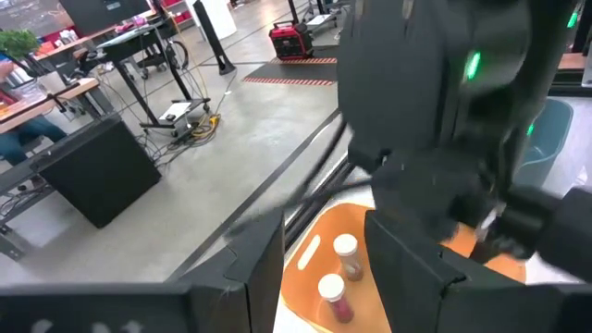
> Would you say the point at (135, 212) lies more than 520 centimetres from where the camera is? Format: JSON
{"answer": false}
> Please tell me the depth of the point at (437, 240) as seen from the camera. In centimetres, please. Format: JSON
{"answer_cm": 16}
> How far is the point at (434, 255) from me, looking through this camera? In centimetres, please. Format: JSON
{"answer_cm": 7}
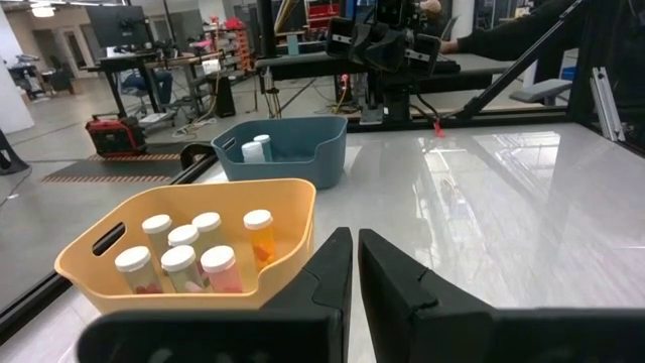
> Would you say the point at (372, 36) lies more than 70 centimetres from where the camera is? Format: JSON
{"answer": false}
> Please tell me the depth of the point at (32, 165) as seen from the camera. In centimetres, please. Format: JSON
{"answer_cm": 294}
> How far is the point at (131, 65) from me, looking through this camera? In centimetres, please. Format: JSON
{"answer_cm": 318}
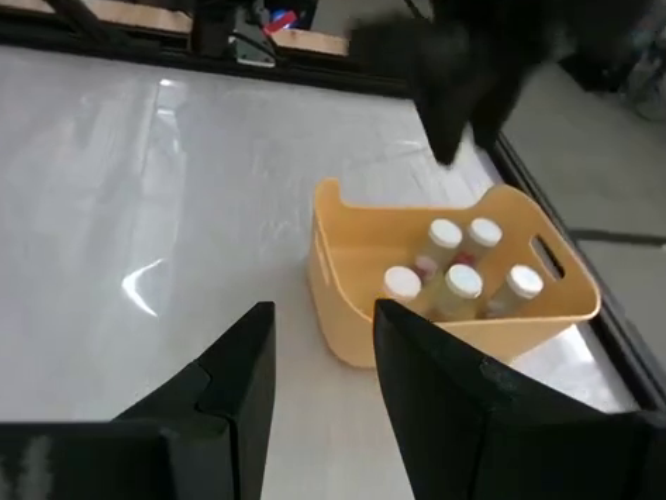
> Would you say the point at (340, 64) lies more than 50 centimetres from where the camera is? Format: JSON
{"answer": true}
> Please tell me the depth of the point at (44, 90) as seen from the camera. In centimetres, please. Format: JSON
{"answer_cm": 48}
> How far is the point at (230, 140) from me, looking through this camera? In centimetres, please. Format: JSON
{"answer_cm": 50}
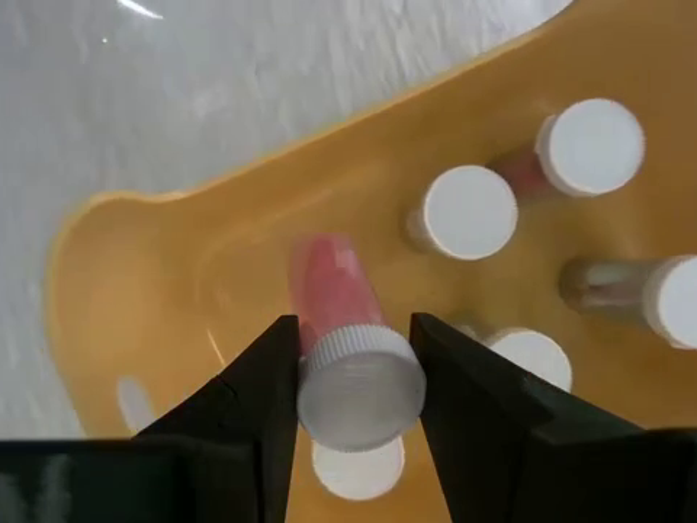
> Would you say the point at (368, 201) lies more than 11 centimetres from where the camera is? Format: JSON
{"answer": true}
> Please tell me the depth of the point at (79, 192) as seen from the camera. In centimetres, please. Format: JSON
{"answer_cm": 18}
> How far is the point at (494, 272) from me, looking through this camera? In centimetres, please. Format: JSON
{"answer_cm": 19}
